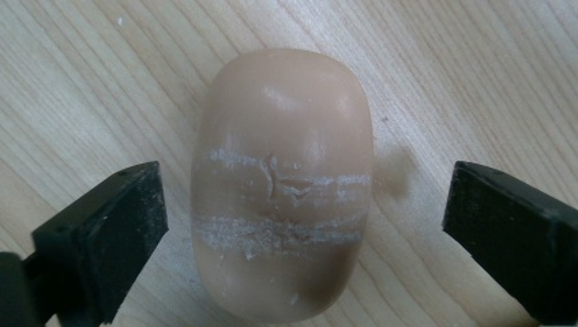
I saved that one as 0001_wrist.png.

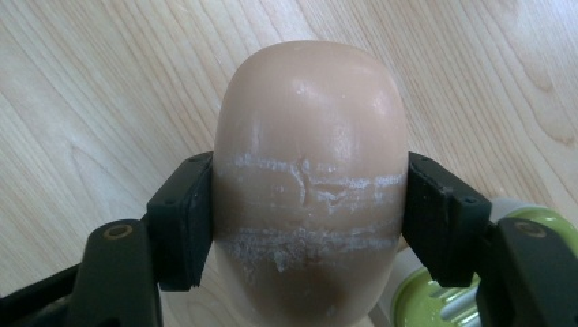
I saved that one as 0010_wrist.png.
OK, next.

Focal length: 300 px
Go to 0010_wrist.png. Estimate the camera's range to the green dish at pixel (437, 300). The camera is 134 mm from the green dish at pixel (437, 300).
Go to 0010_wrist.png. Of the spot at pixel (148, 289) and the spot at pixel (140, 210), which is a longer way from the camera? The spot at pixel (140, 210), it's more distant.
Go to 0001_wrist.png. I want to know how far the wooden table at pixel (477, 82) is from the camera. It's about 106 mm away.
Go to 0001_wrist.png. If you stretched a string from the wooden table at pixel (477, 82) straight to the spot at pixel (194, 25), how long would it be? Roughly 103 mm.
